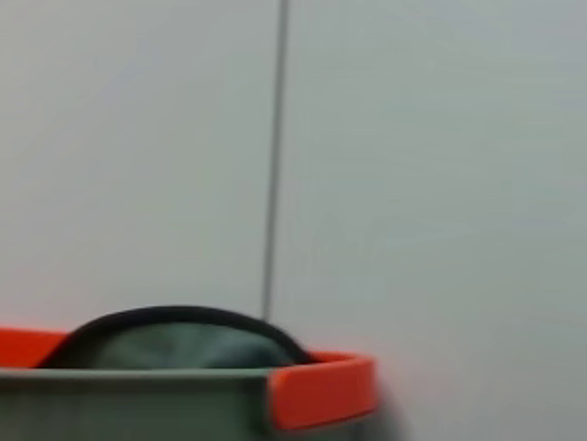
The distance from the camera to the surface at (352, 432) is 53.8 cm.
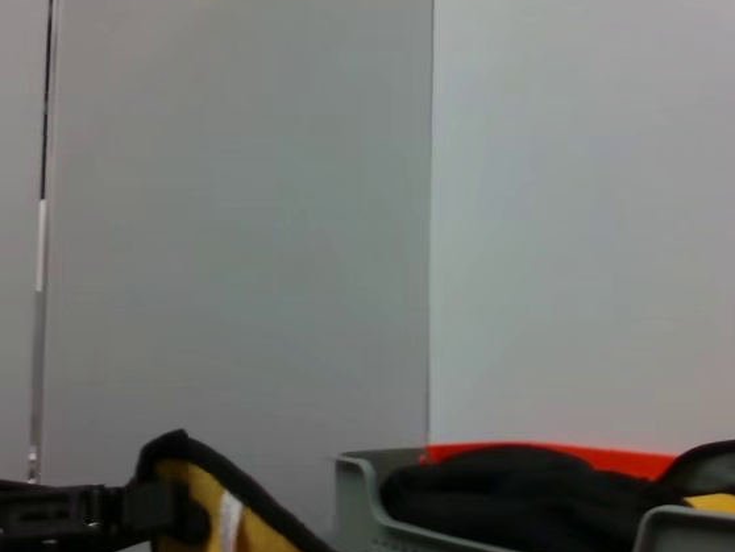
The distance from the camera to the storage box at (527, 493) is 46.6 cm.
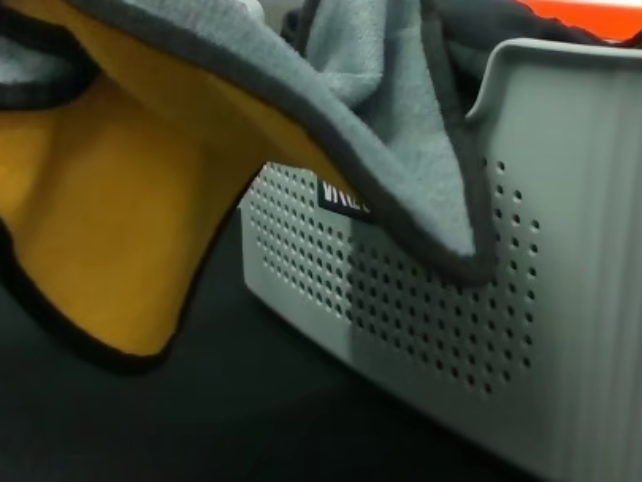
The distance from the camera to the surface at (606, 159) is 36.2 cm.
